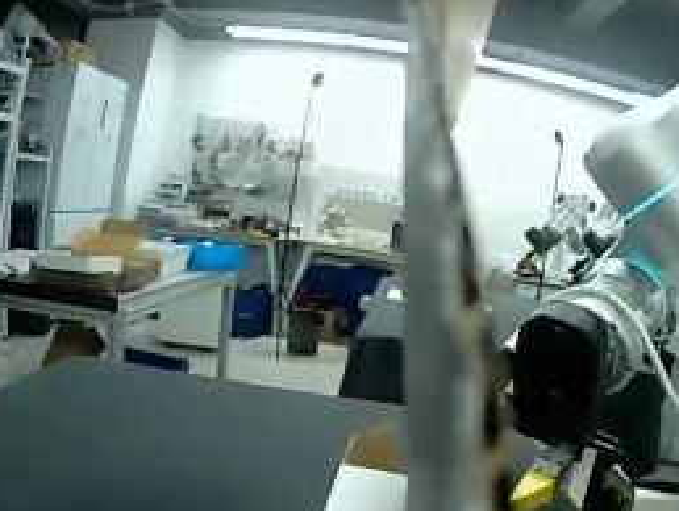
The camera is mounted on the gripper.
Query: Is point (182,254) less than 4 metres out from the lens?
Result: yes
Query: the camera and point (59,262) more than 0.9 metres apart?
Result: yes
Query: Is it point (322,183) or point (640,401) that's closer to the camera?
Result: point (640,401)
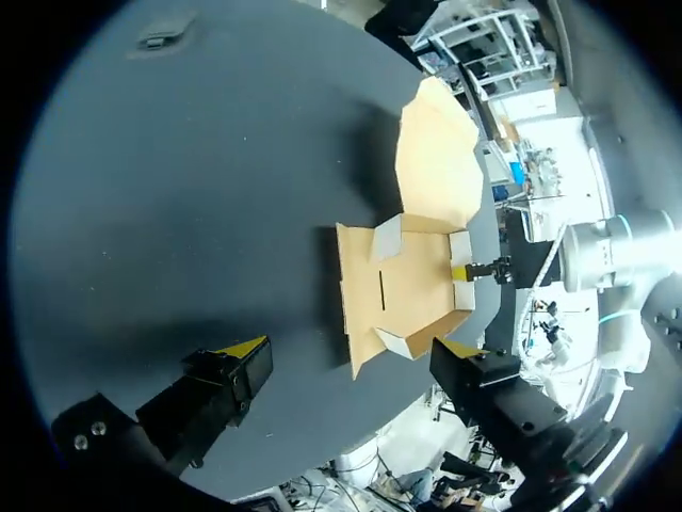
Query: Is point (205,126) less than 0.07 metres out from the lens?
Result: no
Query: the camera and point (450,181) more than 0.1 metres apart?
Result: yes
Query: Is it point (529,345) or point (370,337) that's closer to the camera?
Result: point (370,337)
